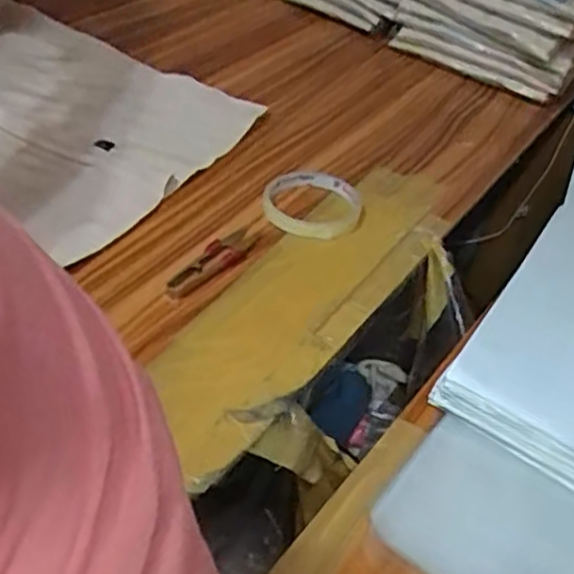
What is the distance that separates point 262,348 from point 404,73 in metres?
0.57

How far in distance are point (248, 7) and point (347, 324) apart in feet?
2.25

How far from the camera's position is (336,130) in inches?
40.75

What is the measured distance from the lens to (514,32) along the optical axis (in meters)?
0.84

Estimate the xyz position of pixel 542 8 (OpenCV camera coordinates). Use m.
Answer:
(0.286, -0.313, 0.823)

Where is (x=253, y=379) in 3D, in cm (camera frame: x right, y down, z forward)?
(-2.3, 6.3, 49.6)

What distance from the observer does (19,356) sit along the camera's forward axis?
0.18m

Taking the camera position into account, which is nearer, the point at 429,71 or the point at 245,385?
the point at 245,385

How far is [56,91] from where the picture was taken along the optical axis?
29.43 inches

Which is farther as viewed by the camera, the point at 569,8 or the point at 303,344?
the point at 569,8

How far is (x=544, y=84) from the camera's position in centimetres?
86.5

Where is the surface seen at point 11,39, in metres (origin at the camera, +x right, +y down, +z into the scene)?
(-0.302, -0.272, 0.807)

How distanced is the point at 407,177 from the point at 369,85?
0.34 m

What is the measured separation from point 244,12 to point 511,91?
1.372 ft

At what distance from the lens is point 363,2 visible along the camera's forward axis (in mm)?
941

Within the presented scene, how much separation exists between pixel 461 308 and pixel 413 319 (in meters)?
0.07

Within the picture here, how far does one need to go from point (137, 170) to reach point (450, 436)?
0.35 metres

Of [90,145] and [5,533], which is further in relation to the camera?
[90,145]

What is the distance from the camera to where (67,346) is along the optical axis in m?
0.20

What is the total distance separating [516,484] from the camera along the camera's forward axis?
1.537 feet

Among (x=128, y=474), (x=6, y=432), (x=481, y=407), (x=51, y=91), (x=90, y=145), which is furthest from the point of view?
(x=51, y=91)

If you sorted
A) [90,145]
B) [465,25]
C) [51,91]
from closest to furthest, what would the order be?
[90,145], [51,91], [465,25]

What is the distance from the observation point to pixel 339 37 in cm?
98.5
